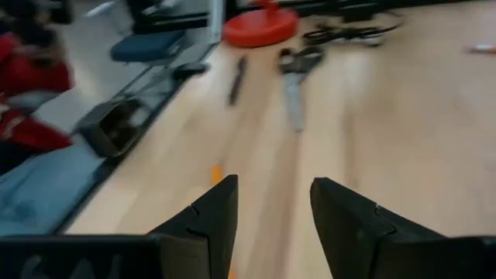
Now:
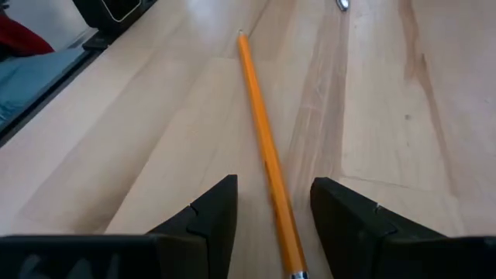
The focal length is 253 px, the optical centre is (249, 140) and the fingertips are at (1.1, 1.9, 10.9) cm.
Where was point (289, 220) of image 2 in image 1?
out of view
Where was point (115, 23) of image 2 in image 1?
[116, 156]
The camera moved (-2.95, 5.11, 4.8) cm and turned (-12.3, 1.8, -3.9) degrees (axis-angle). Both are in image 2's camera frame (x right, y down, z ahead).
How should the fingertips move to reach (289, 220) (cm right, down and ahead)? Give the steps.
Match in image 1: out of view, so can't triangulate
Estimated depth ≈ 10.1 cm
Right of the camera = (x − centre x) × depth / focal length = (289 − 249) × 10.1 / 253 = 1.6 cm
Down from the camera = (y − centre y) × depth / focal length = (220 − 140) × 10.1 / 253 = 3.2 cm
Offset = (right, down, depth) − fingertips = (1.6, 3.2, 10.1) − (1.1, 1.9, 10.9) = (0.5, 1.3, -0.8) cm
Is that point where the fingertips would close? yes
